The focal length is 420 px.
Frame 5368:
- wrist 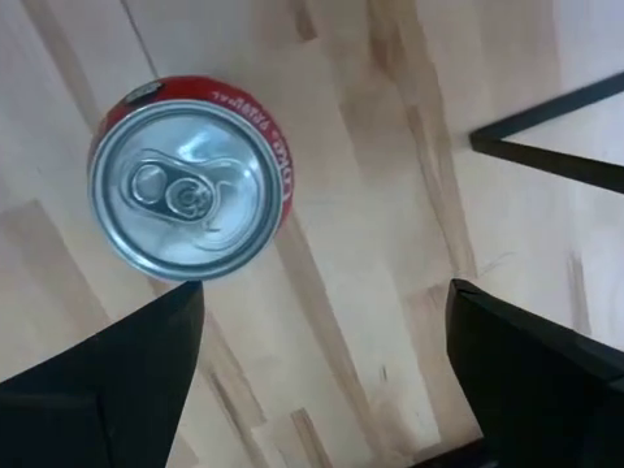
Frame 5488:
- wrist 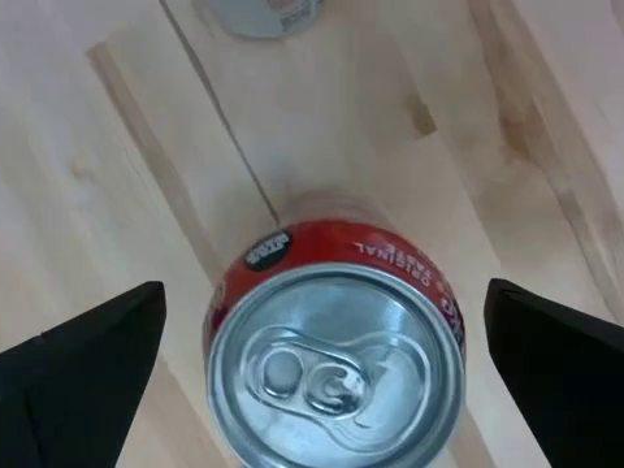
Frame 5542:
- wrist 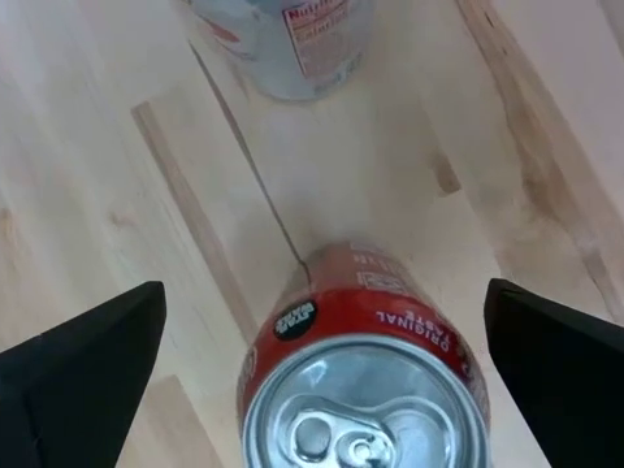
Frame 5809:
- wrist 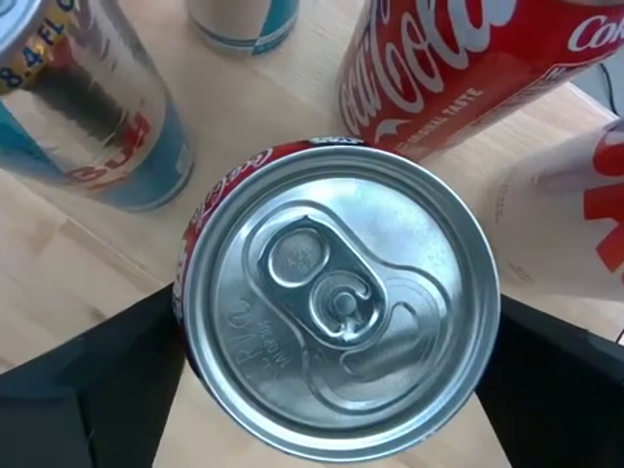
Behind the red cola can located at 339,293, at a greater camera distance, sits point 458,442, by 12.0 centimeters.
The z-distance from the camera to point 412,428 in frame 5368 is 33.4 centimeters.
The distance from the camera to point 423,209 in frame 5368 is 27.3 centimeters.
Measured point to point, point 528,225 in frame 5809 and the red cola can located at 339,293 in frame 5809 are 11.8 centimeters apart.
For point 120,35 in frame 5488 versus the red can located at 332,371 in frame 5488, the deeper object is point 120,35 in frame 5488.
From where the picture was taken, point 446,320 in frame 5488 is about 9.0 centimeters away.
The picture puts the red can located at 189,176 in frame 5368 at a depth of 11.7 centimeters.
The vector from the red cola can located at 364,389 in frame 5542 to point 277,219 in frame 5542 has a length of 13.3 centimeters.
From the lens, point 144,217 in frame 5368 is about 11.9 centimeters away.
